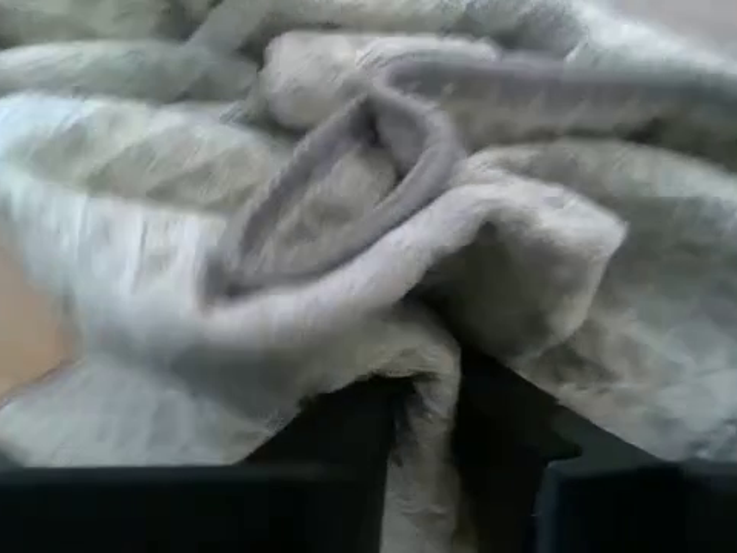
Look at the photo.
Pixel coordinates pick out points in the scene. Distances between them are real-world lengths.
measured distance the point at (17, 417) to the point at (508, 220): 12.7cm
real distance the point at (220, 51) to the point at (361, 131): 4.2cm
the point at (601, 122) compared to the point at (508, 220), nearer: The point at (508, 220)
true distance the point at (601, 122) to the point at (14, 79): 12.1cm
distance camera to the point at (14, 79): 10.4cm
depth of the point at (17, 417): 12.4cm
